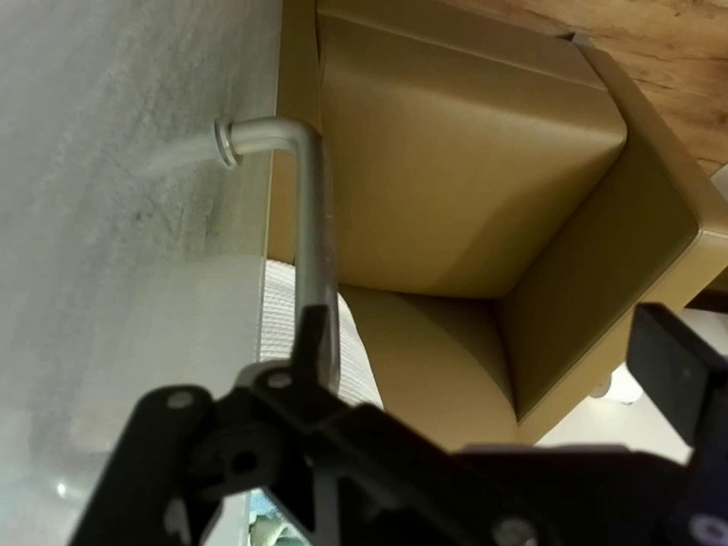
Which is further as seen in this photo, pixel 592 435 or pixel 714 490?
pixel 592 435

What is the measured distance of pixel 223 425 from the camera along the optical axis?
0.11 metres

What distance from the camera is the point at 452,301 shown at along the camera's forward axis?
4.203ft

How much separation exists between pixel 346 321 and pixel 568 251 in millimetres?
498

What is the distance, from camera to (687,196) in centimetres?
83.4

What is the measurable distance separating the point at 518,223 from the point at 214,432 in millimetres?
1008

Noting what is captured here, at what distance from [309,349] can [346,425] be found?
0.04 m

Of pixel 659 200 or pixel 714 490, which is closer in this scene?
pixel 714 490

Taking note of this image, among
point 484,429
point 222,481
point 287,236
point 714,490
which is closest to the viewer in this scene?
point 714,490

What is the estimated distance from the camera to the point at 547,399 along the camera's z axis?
105.9cm

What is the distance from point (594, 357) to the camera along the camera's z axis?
3.198 feet

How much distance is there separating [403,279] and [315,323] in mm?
1042

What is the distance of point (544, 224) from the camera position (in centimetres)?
106.6

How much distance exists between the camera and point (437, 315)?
1.24 m

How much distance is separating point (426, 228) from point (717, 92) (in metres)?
1.01

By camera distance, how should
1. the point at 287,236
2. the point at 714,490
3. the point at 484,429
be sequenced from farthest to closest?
the point at 484,429 → the point at 287,236 → the point at 714,490

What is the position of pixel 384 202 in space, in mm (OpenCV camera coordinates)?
(38, -128, 1010)

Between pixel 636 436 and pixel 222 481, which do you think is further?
pixel 636 436

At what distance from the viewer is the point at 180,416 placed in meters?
0.10

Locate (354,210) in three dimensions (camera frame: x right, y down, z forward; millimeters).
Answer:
(-17, -115, 1024)

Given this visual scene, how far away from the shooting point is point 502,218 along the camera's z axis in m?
1.04

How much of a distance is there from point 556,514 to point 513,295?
3.865ft

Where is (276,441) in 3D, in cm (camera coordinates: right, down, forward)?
(-1.8, 3.4, 11.3)
